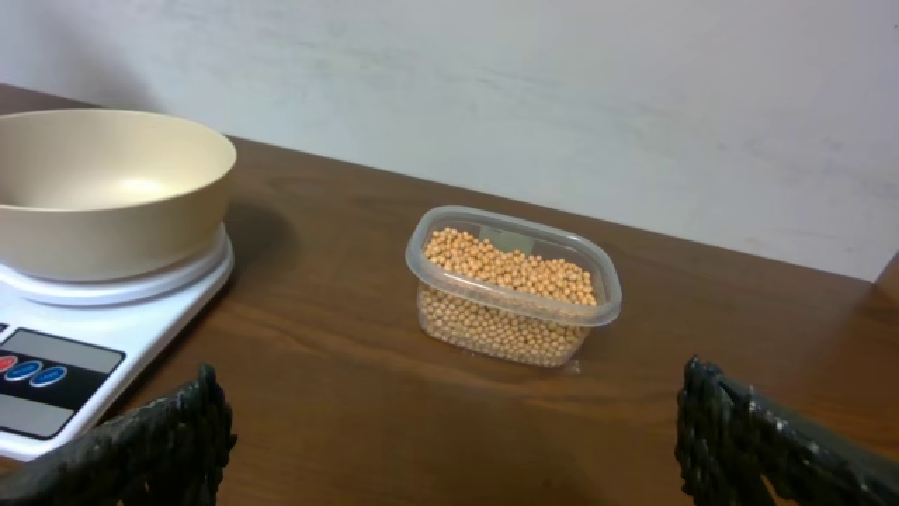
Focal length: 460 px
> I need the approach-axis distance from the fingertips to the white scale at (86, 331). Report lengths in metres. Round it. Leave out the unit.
0.15
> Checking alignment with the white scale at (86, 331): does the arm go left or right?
left
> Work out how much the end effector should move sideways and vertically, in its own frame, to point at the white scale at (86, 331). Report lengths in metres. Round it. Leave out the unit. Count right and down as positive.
[-0.22, 0.09]
